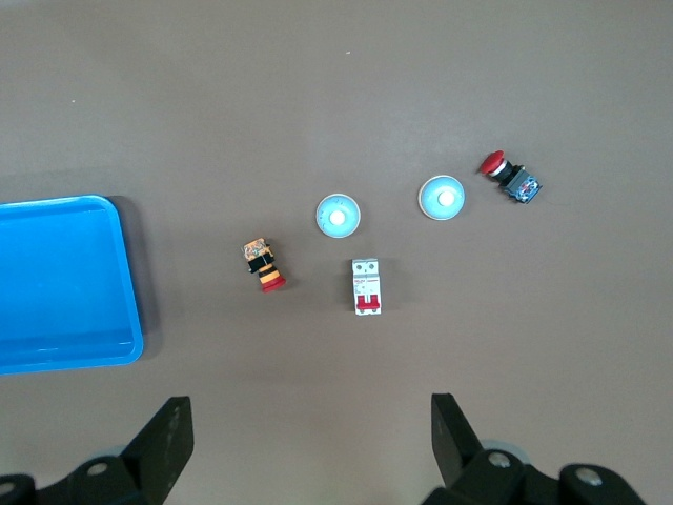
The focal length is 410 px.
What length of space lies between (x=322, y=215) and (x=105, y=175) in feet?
1.10

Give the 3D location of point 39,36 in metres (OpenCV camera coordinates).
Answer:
(-0.428, -0.311, 0.577)

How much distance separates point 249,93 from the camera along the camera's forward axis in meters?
0.58

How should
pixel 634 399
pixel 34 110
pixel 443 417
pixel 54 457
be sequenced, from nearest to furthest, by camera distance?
pixel 443 417 → pixel 34 110 → pixel 634 399 → pixel 54 457

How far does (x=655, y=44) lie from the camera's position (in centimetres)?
54.1

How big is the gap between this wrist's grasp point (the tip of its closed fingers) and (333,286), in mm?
461

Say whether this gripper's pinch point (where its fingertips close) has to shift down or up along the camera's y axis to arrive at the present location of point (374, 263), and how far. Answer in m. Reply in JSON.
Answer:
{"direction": "up", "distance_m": 0.046}

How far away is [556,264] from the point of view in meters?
0.60

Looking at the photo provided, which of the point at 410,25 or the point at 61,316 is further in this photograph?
the point at 61,316

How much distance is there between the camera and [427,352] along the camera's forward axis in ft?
2.09

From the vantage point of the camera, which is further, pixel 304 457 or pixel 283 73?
pixel 304 457

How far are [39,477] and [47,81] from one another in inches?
26.13

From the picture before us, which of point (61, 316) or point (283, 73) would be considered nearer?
point (283, 73)

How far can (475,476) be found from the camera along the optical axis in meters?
0.10

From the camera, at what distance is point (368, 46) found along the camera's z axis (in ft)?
1.84

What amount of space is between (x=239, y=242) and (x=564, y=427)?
59.5cm

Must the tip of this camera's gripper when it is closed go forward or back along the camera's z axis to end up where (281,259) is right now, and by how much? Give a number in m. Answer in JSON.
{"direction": "forward", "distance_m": 0.456}

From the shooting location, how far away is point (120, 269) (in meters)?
0.60

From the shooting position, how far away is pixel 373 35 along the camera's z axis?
55.7 centimetres

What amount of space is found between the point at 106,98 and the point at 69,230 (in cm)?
20.8

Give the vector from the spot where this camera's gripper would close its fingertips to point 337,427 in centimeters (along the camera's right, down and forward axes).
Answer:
(0.8, 22.6, 50.4)

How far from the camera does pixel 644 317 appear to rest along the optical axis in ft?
2.00

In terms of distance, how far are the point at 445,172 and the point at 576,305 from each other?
0.29 metres

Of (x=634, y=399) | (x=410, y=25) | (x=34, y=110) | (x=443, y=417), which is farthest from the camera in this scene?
(x=634, y=399)

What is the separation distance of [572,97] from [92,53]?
682mm

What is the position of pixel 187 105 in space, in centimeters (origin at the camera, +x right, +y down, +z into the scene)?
(-21.9, -21.5, 58.5)

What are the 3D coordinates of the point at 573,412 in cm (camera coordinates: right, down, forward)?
(37.5, 25.4, 64.4)
